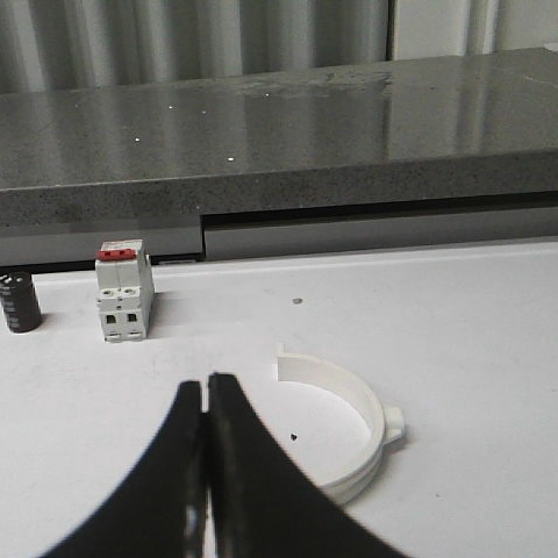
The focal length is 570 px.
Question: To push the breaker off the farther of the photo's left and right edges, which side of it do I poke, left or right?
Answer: left

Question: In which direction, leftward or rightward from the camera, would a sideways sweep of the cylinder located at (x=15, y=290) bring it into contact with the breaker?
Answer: rightward

